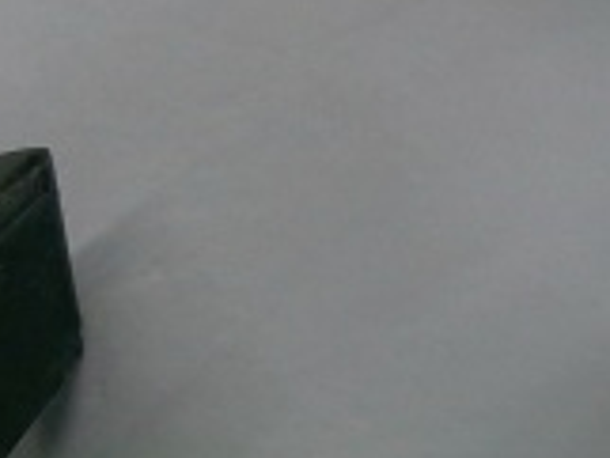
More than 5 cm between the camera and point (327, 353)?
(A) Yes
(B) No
A
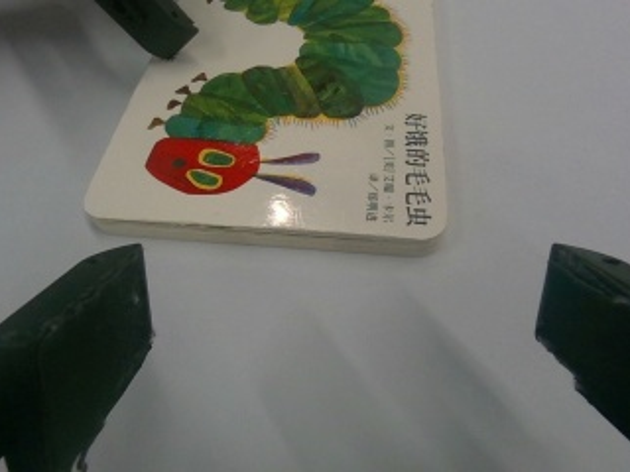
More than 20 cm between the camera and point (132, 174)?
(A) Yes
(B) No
B
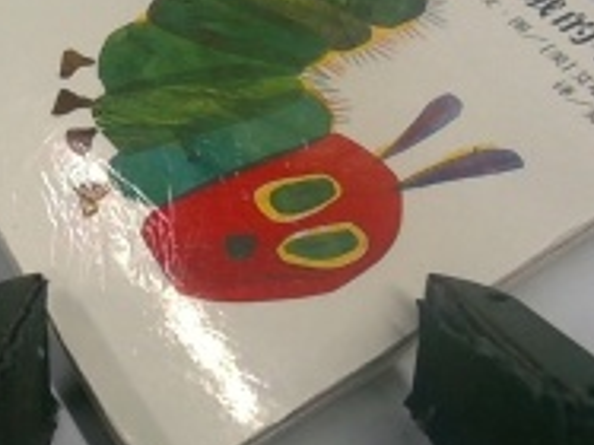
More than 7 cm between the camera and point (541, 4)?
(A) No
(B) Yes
B
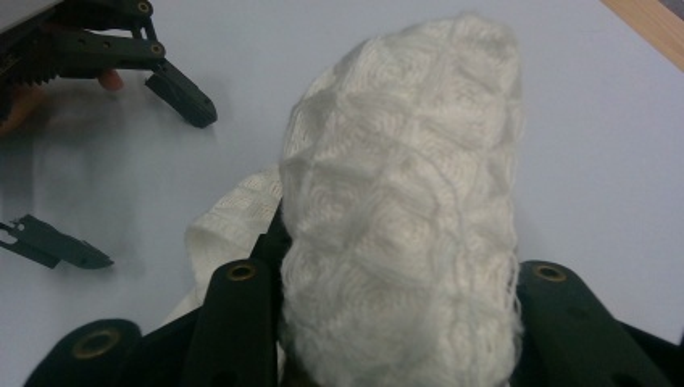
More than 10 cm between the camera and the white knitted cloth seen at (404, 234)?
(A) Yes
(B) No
B
